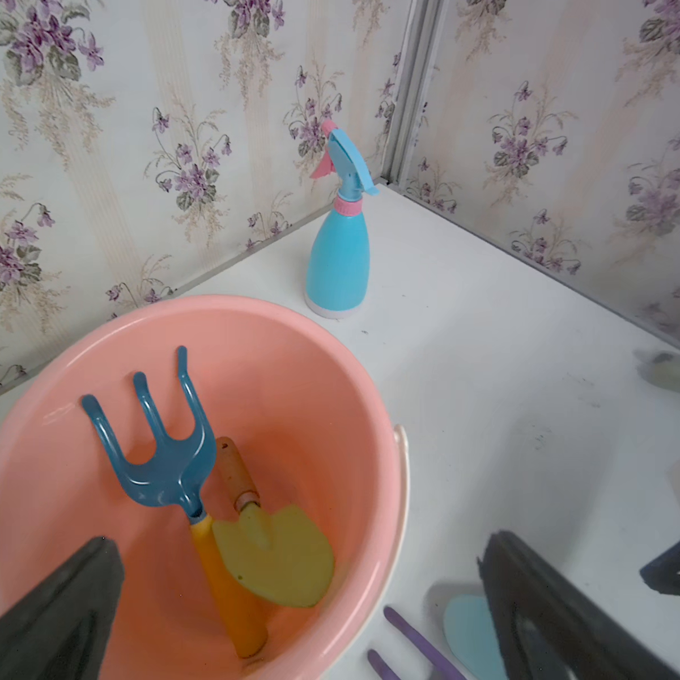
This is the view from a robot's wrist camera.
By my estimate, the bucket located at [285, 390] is 29.6 centimeters from the camera.
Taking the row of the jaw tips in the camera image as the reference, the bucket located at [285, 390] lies above it.
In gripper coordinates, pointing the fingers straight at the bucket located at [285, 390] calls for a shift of 1.4 centimeters left and 8.1 centimeters down.
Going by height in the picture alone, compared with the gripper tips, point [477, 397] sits higher.
